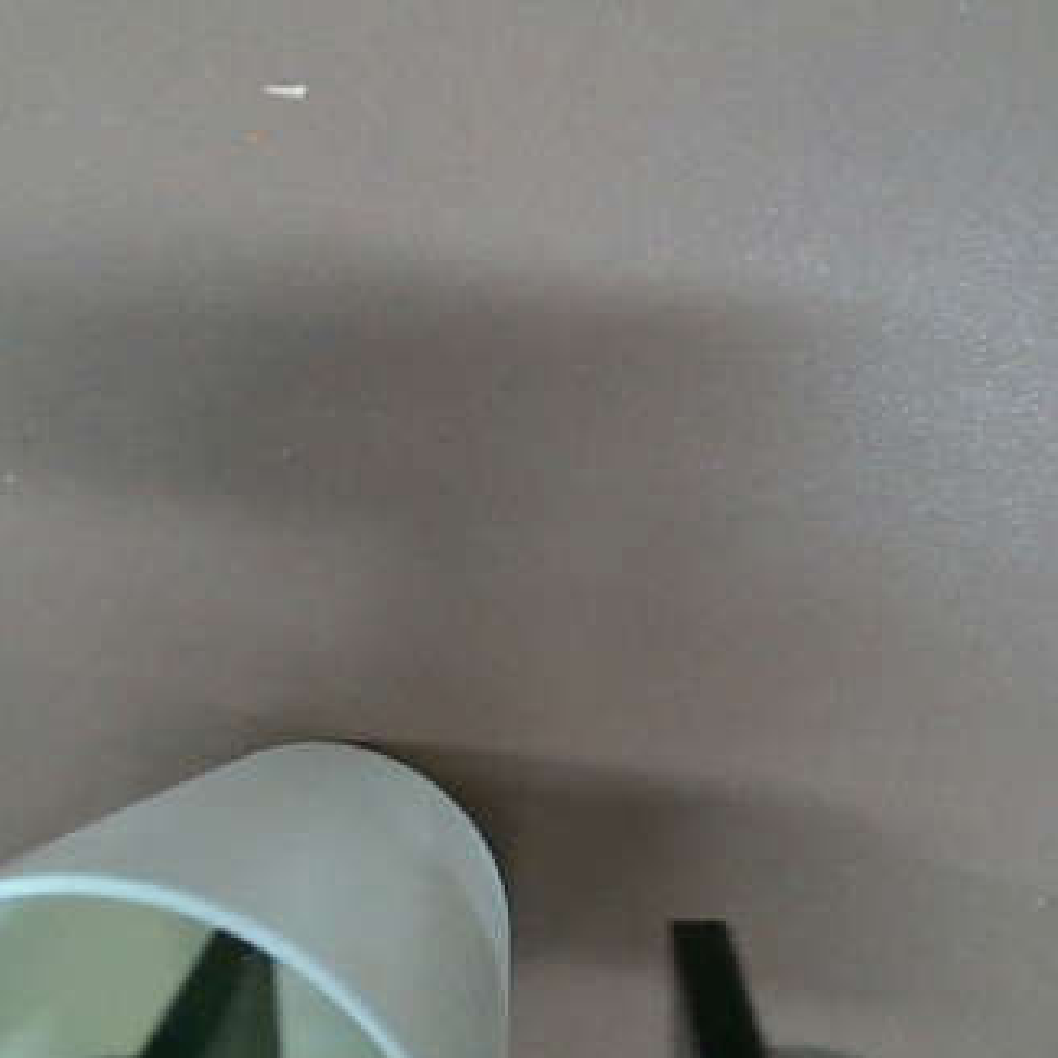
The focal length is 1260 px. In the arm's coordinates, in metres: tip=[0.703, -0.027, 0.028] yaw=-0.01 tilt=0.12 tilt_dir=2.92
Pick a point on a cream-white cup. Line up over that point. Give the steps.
Cream-white cup: at (323, 854)
Where the gripper would land: (484, 943)
Error right in the image: about -0.011 m
Error up in the image: about 0.026 m
Image right, in the arm's axes = (cos(yaw), sin(yaw)) = (cos(-0.01), sin(-0.01)) = (1.000, -0.010)
Image up, in the arm's axes = (-sin(yaw), cos(yaw)) = (0.010, 1.000)
Move = error right * image right + error up * image up = -0.011 * (1.000, -0.010) + 0.026 * (0.010, 1.000) = (-0.011, 0.026) m
Target = tip + move = (0.703, -0.027) + (-0.011, 0.026) = (0.692, -0.001) m
Distance to move = sqrt((-0.011)^2 + 0.026^2) = 0.028 m
Lined up already (within 0.02 m)? 0.028 >= 0.02, so no
